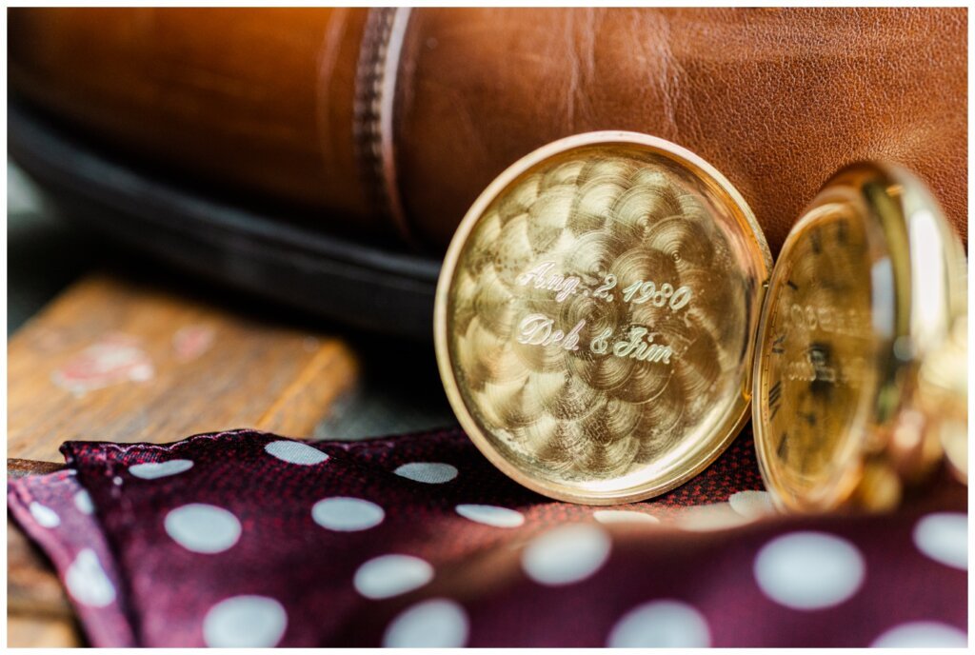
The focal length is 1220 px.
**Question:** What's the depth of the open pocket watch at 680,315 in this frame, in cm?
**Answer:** around 17.0 cm

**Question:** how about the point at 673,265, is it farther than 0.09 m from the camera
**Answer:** yes

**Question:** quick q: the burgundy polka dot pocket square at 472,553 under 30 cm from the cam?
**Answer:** yes

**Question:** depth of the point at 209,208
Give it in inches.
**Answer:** around 9.8 in

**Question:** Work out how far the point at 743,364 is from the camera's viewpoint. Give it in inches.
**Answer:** around 6.7 in

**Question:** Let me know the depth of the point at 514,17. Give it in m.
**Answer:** around 0.200 m

